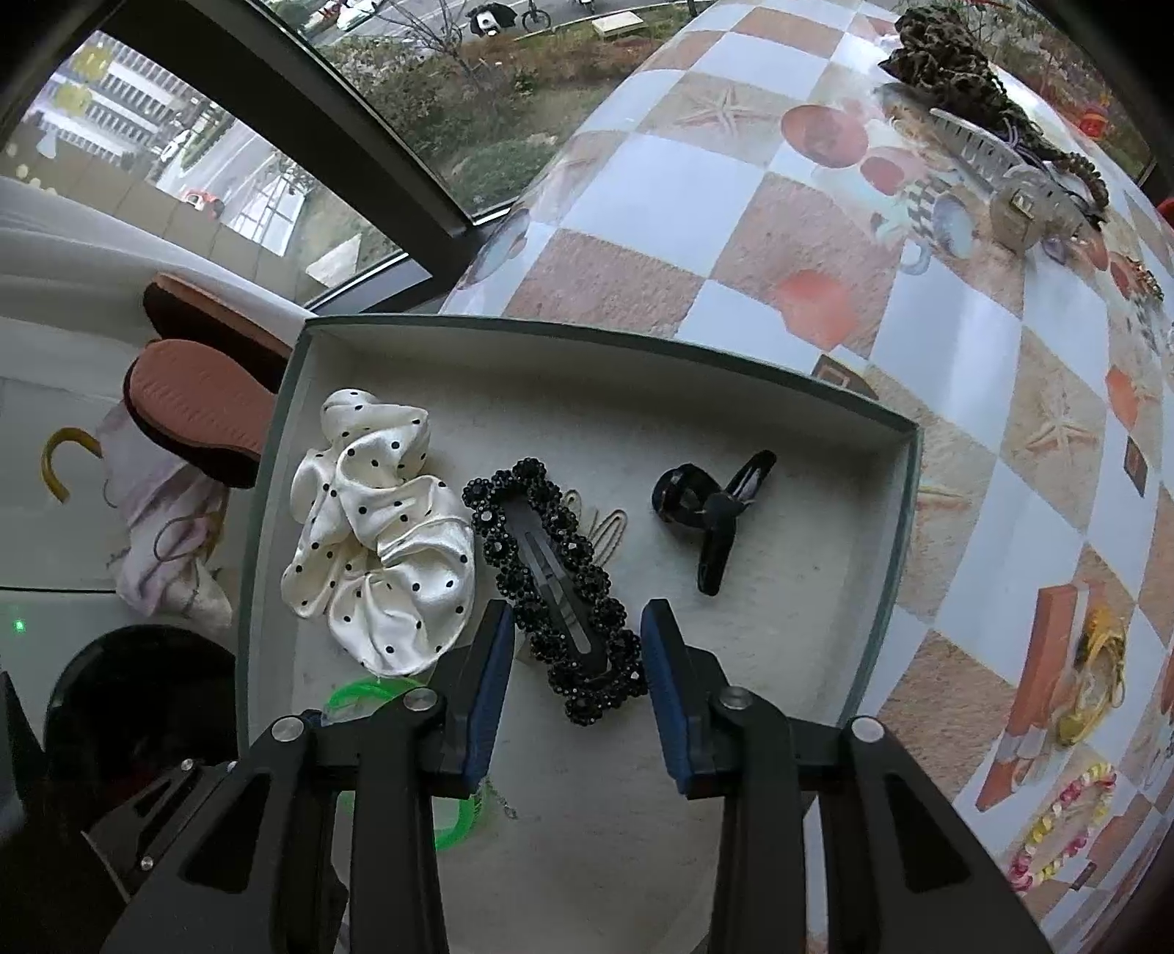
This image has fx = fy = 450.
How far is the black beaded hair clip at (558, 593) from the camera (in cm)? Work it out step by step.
Real size ≈ 8.1 cm
Endpoints: (494, 473), (618, 705)
Size in the image = √((618 - 494)² + (705 - 473)²) = 263 px
Distance from the camera = focal length × real size / size in the image = 450 × 8.1 / 263 = 13.9 cm
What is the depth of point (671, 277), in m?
0.15
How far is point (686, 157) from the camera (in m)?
0.15
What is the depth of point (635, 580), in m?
0.14
